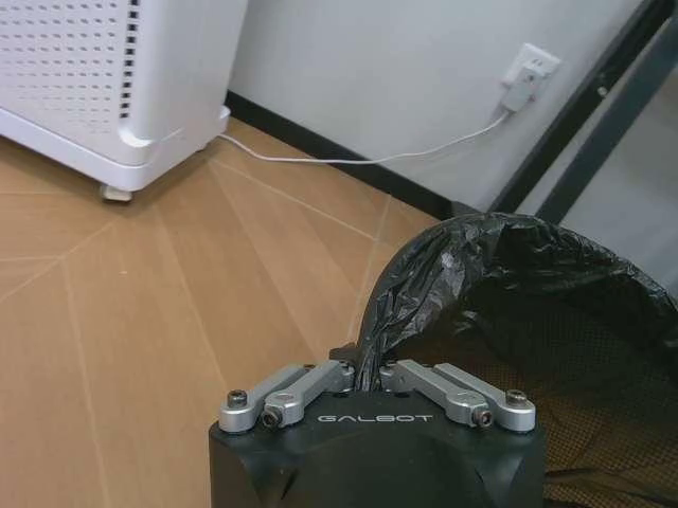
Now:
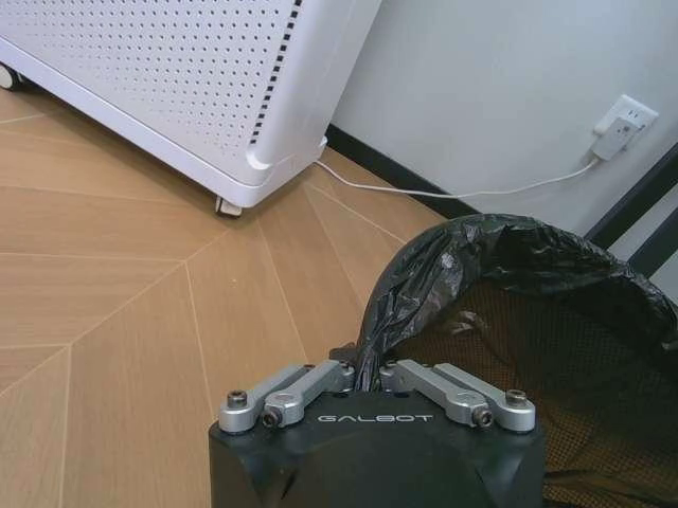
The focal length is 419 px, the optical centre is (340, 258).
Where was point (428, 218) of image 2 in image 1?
[352, 187]
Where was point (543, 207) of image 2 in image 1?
[462, 165]
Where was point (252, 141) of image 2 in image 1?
[122, 115]
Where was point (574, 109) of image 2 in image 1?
[481, 61]
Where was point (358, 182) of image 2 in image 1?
[272, 155]
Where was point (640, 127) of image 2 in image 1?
[544, 75]
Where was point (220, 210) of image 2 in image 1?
[105, 196]
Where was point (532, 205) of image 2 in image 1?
[451, 164]
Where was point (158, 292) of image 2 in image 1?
[27, 297]
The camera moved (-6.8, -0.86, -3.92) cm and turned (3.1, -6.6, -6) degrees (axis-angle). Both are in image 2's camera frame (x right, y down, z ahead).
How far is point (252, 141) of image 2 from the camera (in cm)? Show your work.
In image 1: (122, 115)
Lens distortion: small
Without the rotation = (122, 115) rotated by (-3.1, 6.6, 6) degrees = (197, 128)
Parallax in x = 197 - 252 = -55 px
Pixels from centre = 197 - 340 = -143 px
Depth = (focal length · move right - pixels from centre · move ahead) / parallax = (419 · (-6.8) - (-143) · (-3.92)) / (-55) = (-2849.2 - 560.56) / (-55) = -3409.76 / (-55) = 62.0 cm
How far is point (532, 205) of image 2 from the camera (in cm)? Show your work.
In image 1: (451, 164)
Lens distortion: small
Without the rotation = (451, 164) rotated by (-3.1, 6.6, 6) degrees = (511, 199)
Parallax in x = 511 - 532 = -21 px
Pixels from centre = 511 - 340 = 171 px
Depth = (focal length · move right - pixels from centre · move ahead) / parallax = (419 · (-6.8) - 171 · (-3.92)) / (-21) = (-2849.2 - (-670.32)) / (-21) = -2178.88 / (-21) = 103.8 cm
